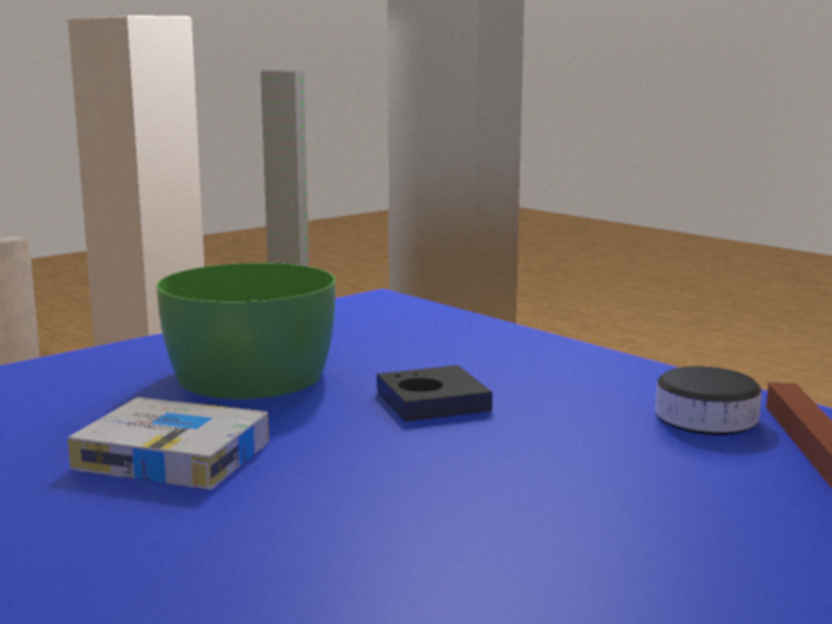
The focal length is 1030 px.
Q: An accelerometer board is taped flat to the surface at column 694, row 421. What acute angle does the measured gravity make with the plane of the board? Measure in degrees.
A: 0°.
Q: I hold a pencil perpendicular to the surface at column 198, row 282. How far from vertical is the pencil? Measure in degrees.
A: 88°.
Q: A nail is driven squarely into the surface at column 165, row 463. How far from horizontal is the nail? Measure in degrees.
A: 0°.
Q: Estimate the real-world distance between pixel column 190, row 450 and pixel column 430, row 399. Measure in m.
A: 0.221 m.
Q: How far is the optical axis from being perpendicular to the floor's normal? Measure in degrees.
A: 15°.
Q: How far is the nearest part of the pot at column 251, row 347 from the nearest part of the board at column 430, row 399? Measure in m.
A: 0.057 m.
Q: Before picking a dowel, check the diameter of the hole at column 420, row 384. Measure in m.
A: 0.040 m.
